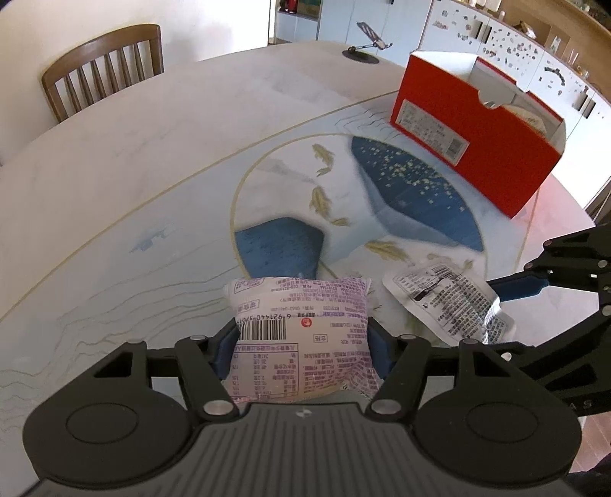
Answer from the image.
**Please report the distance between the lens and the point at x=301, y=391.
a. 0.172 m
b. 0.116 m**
b.

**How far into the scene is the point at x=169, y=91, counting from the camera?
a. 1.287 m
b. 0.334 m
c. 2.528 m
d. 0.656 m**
b.

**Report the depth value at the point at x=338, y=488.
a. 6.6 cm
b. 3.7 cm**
b.

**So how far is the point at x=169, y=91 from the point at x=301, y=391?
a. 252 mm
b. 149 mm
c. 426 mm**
c.

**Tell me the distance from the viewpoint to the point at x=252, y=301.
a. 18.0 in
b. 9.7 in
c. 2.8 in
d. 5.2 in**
d.

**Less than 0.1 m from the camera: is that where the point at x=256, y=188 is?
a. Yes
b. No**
b.

